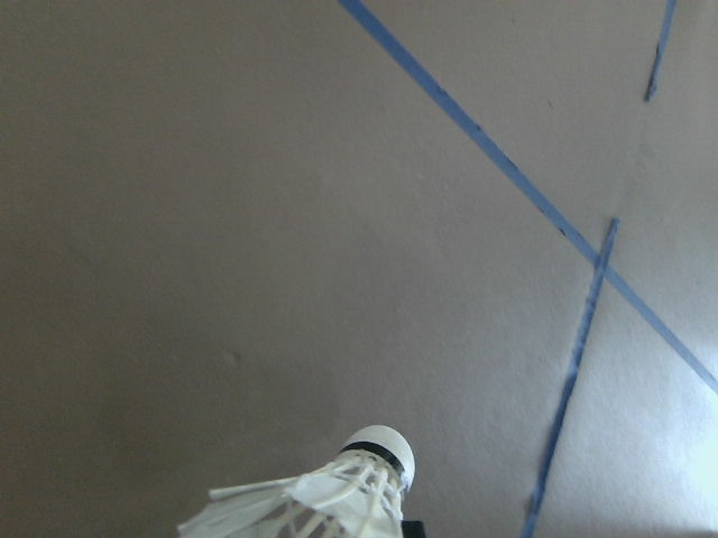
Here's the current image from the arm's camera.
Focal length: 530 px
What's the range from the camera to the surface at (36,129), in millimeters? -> ~161 mm
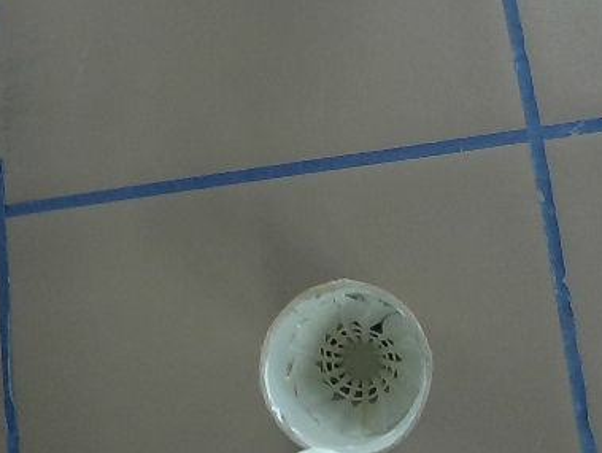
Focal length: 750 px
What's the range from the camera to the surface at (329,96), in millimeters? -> ~535 mm
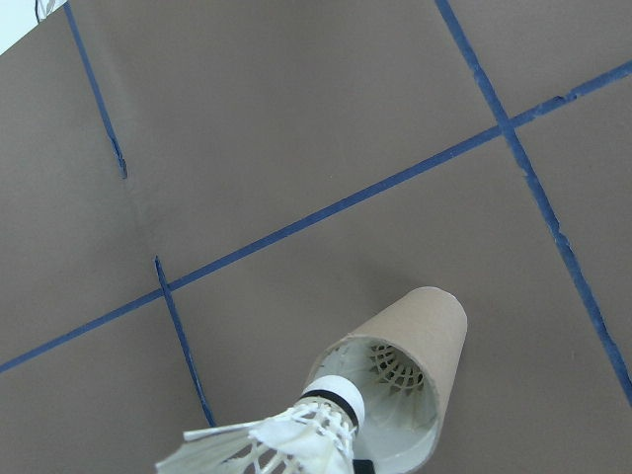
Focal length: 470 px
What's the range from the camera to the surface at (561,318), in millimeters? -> ~378 mm
